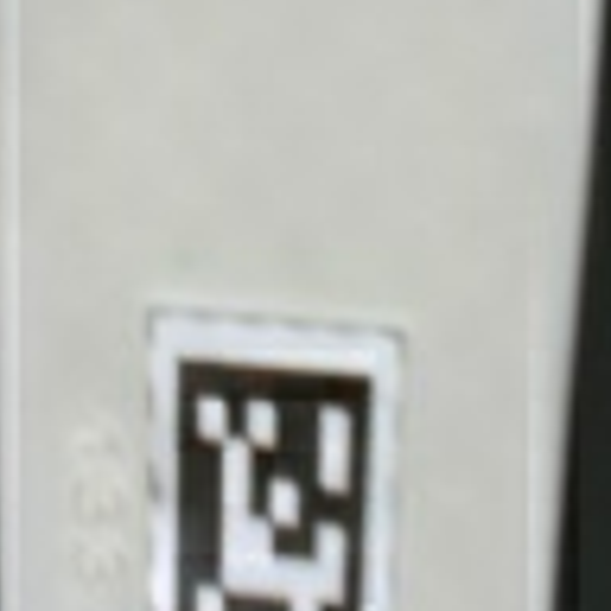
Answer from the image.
What's the depth to the spot at (251,563) in cm? Roughly is fine. Digits only.
Answer: 11
Estimate the true distance between the spot at (550,187) and the spot at (455,117). [cm] Roughly is fine. Digits only.
Answer: 1
Need depth of the spot at (455,117) from the camera. [cm] Roughly is fine. Digits only.
Answer: 10
What distance is the spot at (569,346) from the camera at in cm? Roughly is fine. Digits only.
Answer: 10
At what distance from the camera does the spot at (550,187) appear in cm? Roughly is fine. Digits only.
Answer: 10
From the camera's point of view, is the spot at (315,595) more than 20 centimeters away?
Answer: No.
From the camera, how far is the spot at (429,238) in cm? Roughly is fine. Digits only.
Answer: 10
